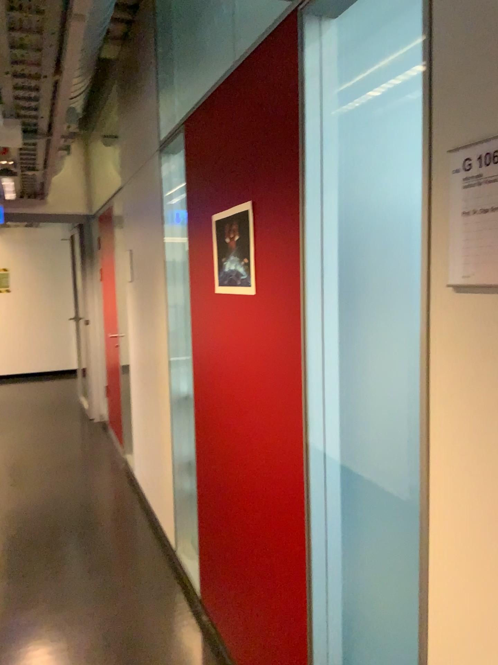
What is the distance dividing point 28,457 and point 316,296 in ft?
13.2

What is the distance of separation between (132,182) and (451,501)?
116 inches

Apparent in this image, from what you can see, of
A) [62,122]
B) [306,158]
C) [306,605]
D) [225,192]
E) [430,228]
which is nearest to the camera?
[430,228]

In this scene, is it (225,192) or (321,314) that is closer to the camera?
(321,314)

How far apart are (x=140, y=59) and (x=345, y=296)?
275cm

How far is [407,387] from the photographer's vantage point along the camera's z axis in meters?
1.14

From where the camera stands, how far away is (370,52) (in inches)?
47.6

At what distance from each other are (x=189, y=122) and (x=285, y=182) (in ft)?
2.91

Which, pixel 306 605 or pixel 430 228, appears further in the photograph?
pixel 306 605

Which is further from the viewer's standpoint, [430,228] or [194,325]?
[194,325]

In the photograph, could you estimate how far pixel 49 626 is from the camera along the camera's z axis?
2.42 m

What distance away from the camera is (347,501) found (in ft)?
4.60

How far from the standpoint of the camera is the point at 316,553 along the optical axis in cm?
148

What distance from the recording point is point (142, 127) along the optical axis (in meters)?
3.35

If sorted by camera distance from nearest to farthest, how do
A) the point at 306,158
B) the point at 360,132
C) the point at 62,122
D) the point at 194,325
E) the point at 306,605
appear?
the point at 360,132
the point at 306,158
the point at 306,605
the point at 194,325
the point at 62,122

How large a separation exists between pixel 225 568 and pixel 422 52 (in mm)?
1869

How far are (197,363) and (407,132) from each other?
53.2 inches

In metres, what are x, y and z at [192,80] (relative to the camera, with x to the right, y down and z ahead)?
(-0.28, -1.23, 2.80)

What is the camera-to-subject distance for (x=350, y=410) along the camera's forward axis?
1383 mm

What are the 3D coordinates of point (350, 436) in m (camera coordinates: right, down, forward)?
(0.26, 0.28, 1.39)

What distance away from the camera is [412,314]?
110 cm

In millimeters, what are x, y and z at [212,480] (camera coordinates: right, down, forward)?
(-139, 611, 2182)

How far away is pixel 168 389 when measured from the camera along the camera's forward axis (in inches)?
111
